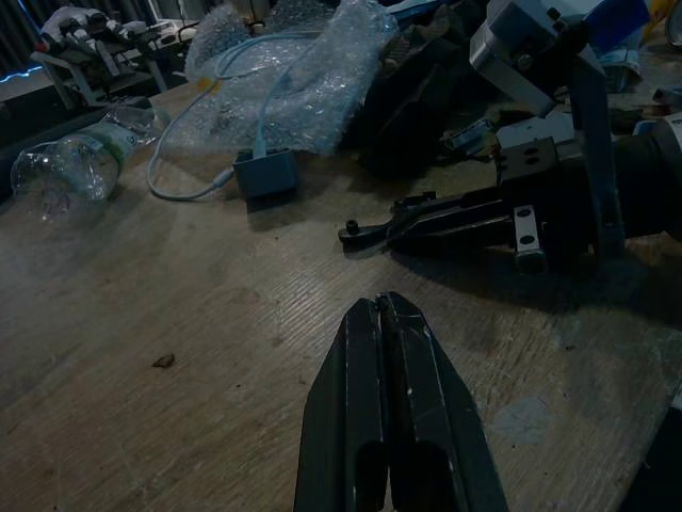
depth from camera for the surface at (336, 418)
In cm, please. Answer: about 6.4 cm
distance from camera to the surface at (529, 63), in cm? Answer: about 16.0 cm
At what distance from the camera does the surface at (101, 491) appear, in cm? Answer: about 16.8 cm
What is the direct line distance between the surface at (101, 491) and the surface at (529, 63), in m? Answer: about 0.228 m
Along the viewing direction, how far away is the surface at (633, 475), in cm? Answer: about 14.5 cm
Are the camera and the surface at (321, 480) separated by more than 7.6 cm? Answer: no
